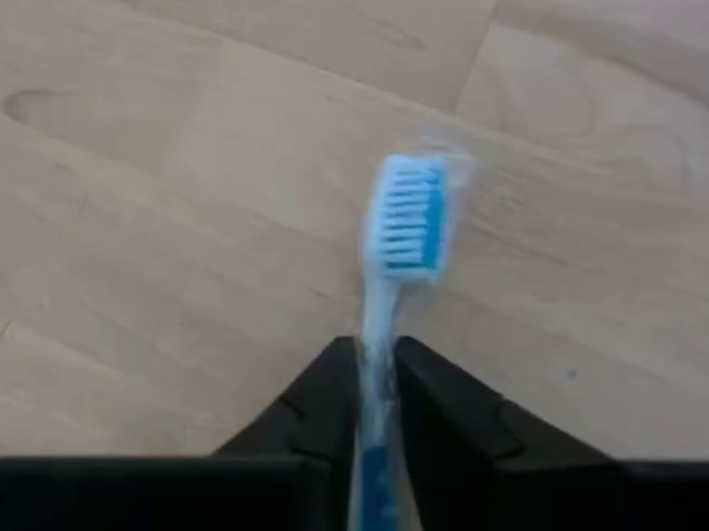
the point at (42, 232) depth estimate	11 cm
estimated depth of the point at (387, 424)	10 cm
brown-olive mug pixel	not in view
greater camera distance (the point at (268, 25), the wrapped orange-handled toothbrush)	wrapped orange-handled toothbrush not found
